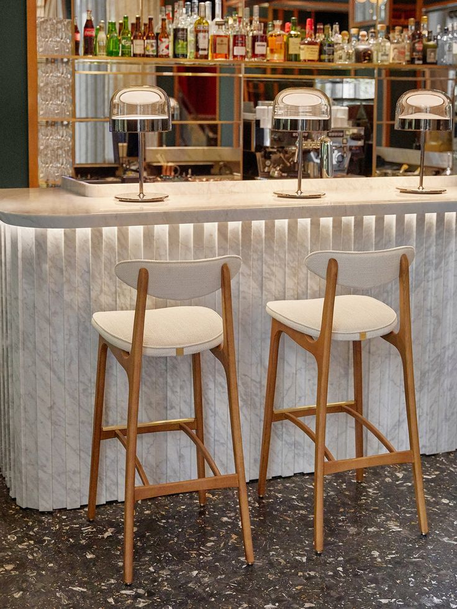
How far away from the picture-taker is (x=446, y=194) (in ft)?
11.7

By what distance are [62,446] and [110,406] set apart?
220mm

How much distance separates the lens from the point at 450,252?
11.3 feet

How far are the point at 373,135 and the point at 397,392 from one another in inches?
120

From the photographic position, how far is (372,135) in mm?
6074

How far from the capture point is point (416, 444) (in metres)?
2.89

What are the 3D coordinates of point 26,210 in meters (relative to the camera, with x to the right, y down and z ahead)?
(-0.69, -0.32, 2.86)

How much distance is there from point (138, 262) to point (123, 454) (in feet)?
3.17

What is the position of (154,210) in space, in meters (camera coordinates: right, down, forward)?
(-0.26, -0.33, 2.91)

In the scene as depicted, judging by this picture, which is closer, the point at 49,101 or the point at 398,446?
the point at 398,446

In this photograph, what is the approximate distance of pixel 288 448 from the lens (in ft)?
11.0

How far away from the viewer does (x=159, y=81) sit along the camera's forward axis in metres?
5.42

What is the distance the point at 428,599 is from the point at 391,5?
4793 mm

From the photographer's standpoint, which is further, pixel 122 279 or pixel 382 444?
pixel 382 444

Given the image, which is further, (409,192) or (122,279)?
(409,192)

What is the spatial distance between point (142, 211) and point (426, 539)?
149 centimetres

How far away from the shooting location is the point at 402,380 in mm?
3502

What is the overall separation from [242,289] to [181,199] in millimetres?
464

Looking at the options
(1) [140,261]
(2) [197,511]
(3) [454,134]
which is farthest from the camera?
(3) [454,134]

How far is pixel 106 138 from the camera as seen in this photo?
17.6ft

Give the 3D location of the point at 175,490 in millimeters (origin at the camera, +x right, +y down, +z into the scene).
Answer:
(-165, 579, 2604)

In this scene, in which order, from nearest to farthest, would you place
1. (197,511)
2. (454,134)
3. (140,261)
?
(140,261), (197,511), (454,134)

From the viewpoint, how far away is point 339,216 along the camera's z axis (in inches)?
124
